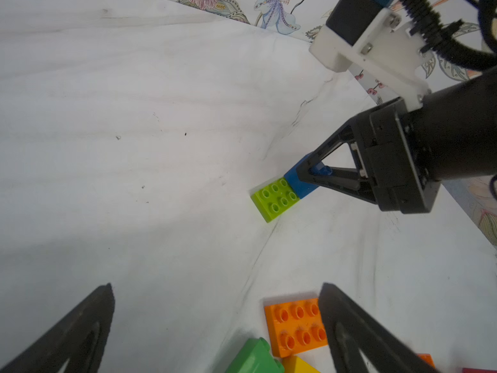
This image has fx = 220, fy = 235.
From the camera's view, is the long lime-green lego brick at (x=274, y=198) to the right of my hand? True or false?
True.
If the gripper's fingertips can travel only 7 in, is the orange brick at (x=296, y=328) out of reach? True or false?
False.
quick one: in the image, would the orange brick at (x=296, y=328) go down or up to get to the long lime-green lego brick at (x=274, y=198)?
Up.
